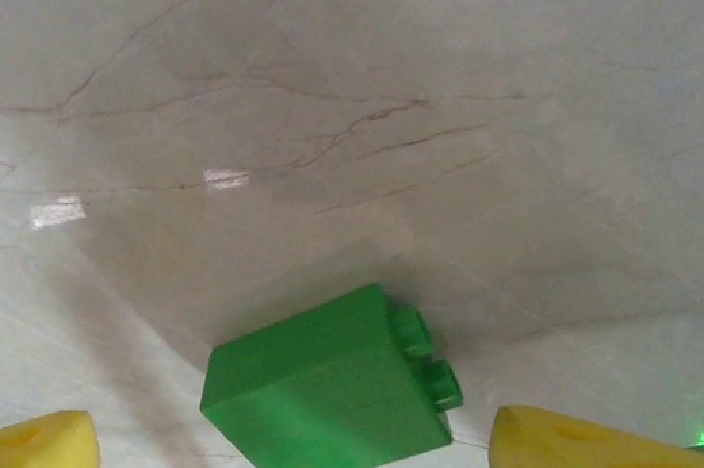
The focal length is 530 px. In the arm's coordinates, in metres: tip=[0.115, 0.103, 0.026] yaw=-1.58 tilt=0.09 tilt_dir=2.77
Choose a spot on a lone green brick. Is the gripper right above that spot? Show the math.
Lone green brick: at (324, 388)
Going straight down, the gripper lands at: (292, 411)
Error right in the image ≈ 0.006 m
Error up in the image ≈ 0.006 m
Image right, in the arm's axes = (cos(yaw), sin(yaw)) = (cos(-1.58), sin(-1.58)) = (-0.009, -1.000)
Image up, in the arm's axes = (-sin(yaw), cos(yaw)) = (1.000, -0.009)
Move = error right * image right + error up * image up = 0.006 * (-0.009, -1.000) + 0.006 * (1.000, -0.009) = (0.006, -0.006) m
New position = tip + move = (0.115, 0.103) + (0.006, -0.006) = (0.121, 0.097) m
Length of the move = sqrt(0.006^2 + (-0.006)^2) = 0.008 m
Lined up (within 0.02 m)? 0.008 < 0.02, so yes
